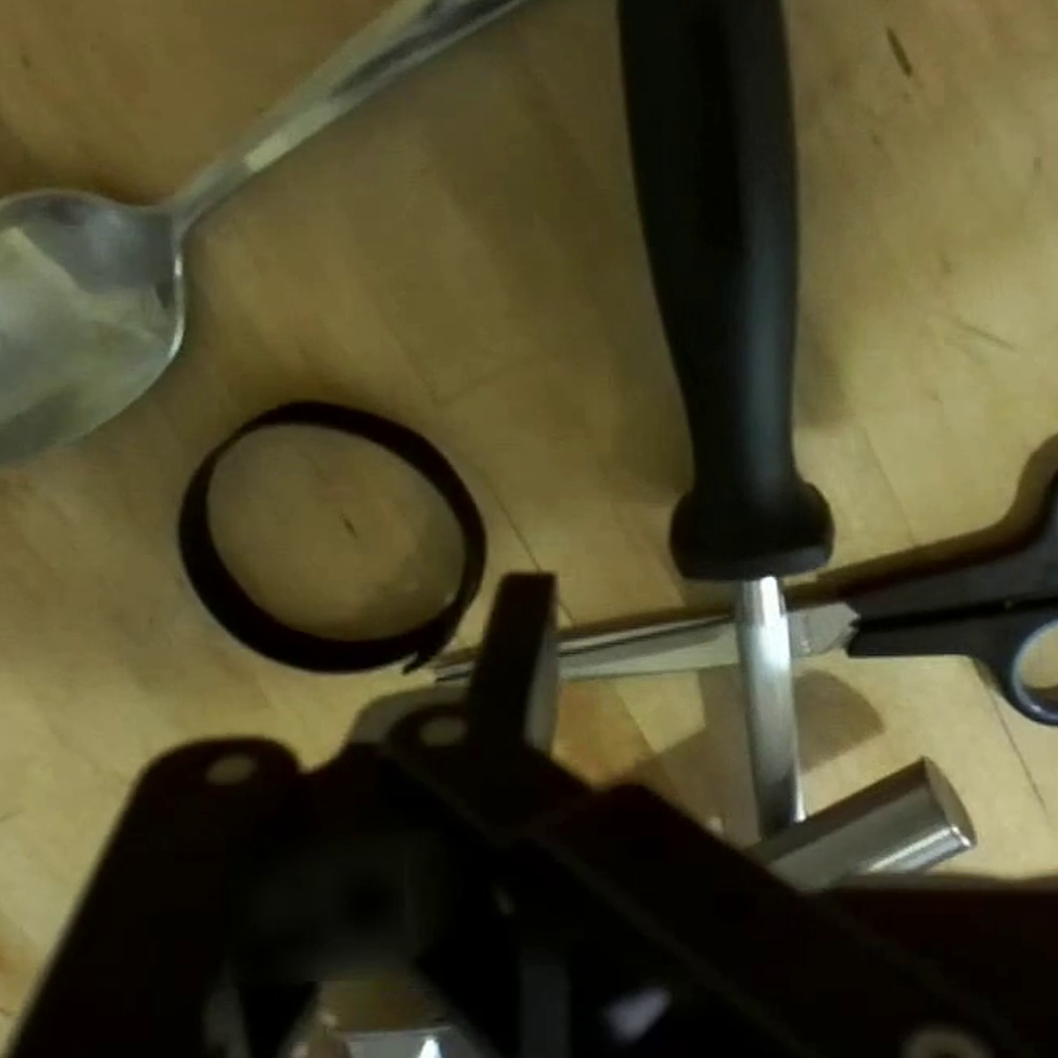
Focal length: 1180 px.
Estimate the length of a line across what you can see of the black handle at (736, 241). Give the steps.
True size ≈ 2.4 cm
Opposite edges: (647, 250), (796, 236)
Size in pixels = √((796 − 647)² + (250 − 236)²) = 150 px
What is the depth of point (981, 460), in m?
0.222
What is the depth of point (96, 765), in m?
0.263
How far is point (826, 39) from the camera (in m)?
0.197
